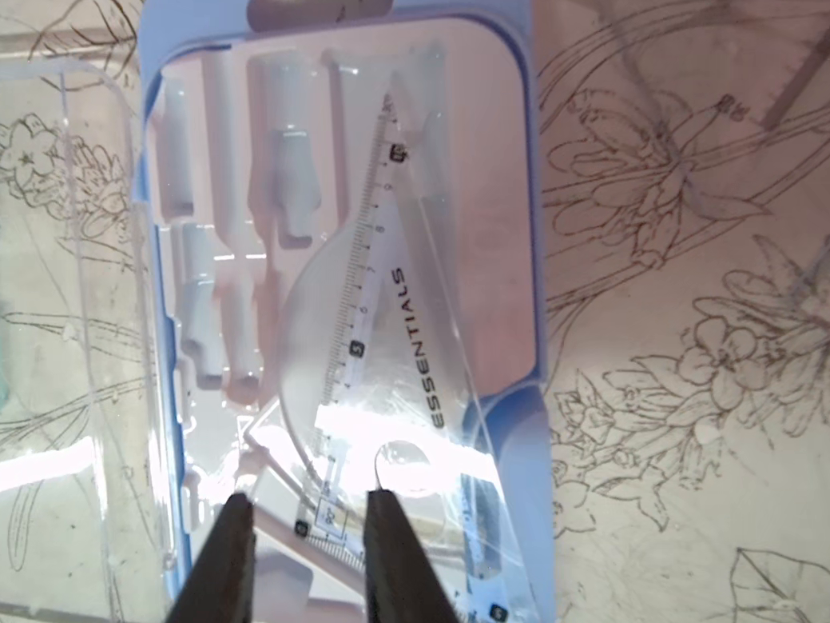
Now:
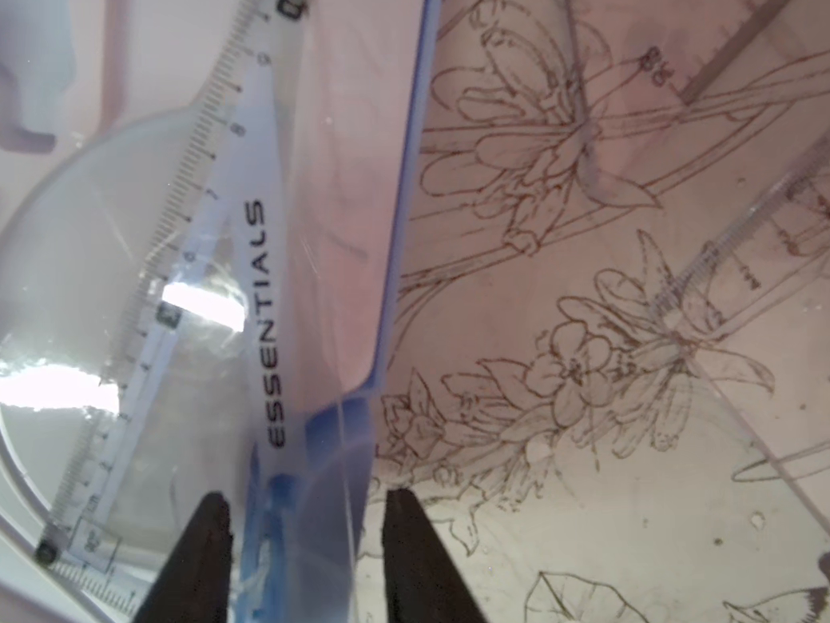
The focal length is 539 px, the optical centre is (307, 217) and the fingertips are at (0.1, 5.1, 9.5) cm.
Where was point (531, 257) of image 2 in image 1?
[659, 269]
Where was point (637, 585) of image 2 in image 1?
out of view
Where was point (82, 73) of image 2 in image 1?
[325, 198]
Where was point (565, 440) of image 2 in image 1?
[731, 422]
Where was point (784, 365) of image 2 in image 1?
out of view
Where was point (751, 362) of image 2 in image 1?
out of view
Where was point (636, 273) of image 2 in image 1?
[762, 271]
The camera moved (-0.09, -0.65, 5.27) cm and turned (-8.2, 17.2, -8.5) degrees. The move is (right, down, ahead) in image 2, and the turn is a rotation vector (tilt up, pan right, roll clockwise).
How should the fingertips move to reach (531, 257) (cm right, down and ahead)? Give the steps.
Match in image 1: (659, 269)
Lens distortion: small
Corrected for the turn = (659, 269) rotated by (8.2, -17.2, 8.5) degrees = (455, 223)
Disparity in x = 455 − 531 = -76 px
Pixels from centre = 455 − 307 = 148 px
Depth = (focal length × move right − pixels from centre × move ahead) / disparity = (539 × (-0.09) − 148 × 5.27) / (-76) = (-48.51 − 779.96) / (-76) = -828.47 / (-76) = 10.9 cm
Right of the camera = (x − centre x) × depth / focal length = (531 − 307) × 10.9 / 539 = 4.5 cm
Down from the camera = (y − centre y) × depth / focal length = (257 − 217) × 10.9 / 539 = 0.8 cm
Offset = (right, down, depth) − fingertips = (4.5, 0.8, 10.9) − (0.1, 5.1, 9.5) = (4.4, -4.3, 1.4) cm
Would the fingertips close on that exact spot? no
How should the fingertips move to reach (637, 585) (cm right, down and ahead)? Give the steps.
Match in image 1: out of view, so can't triangulate
Depth ≈ 12.9 cm
Right of the camera ≈ 7.9 cm
Down from the camera ≈ 8.2 cm
Offset = (right, down, depth) − fingertips = (7.9, 8.2, 12.9) − (0.1, 5.1, 9.5) = (7.8, 3.1, 3.4) cm
Would the fingertips close on that exact spot? no
